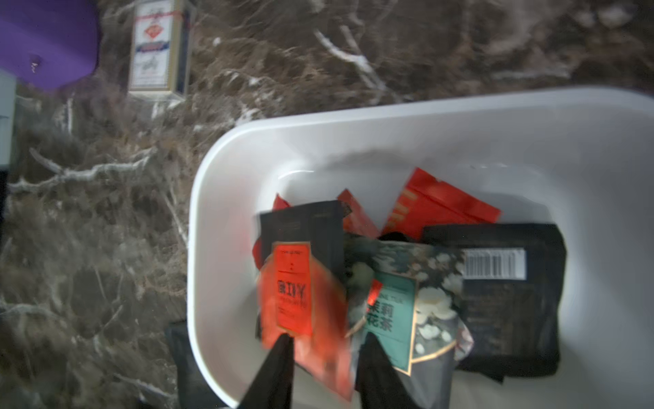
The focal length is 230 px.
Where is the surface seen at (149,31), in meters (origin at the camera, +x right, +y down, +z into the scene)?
(-0.171, -0.162, 0.224)

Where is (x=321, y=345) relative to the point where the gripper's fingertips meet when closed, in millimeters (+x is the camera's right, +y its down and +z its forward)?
(-2, 10, 14)

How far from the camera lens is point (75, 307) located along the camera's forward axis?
287mm

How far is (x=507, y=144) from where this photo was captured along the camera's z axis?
128mm

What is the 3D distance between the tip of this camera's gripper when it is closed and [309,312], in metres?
0.018

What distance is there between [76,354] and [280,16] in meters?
0.434

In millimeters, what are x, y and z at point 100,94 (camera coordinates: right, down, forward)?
(-268, -128, 274)

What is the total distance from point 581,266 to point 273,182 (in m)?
0.214

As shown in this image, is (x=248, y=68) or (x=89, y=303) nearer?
(x=248, y=68)

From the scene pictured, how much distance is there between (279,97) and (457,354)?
216 millimetres

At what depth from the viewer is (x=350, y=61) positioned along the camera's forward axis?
0.609ft

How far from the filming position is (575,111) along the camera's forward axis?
0.097 metres

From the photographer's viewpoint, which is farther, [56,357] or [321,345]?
[56,357]

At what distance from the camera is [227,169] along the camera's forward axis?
15.3 cm

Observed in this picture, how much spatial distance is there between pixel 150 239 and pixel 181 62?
0.174 m

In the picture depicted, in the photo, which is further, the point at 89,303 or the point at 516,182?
the point at 89,303

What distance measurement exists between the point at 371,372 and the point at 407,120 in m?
0.104

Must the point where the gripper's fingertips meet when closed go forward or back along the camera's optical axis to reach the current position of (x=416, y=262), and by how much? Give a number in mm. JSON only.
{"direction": "forward", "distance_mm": 27}

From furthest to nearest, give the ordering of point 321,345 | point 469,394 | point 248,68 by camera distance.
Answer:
1. point 248,68
2. point 469,394
3. point 321,345

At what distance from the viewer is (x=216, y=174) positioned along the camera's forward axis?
5.90 inches

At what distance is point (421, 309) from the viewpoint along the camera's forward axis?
0.117 metres

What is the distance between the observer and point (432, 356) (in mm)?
114

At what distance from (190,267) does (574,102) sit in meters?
0.209

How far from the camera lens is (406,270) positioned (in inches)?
4.80

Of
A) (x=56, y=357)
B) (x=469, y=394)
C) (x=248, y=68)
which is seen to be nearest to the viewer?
(x=469, y=394)

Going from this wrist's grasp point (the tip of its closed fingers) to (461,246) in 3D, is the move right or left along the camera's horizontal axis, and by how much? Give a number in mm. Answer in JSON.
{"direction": "right", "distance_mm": 83}

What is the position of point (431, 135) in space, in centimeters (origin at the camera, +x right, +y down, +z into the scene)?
(6.0, -3.8, 12.9)
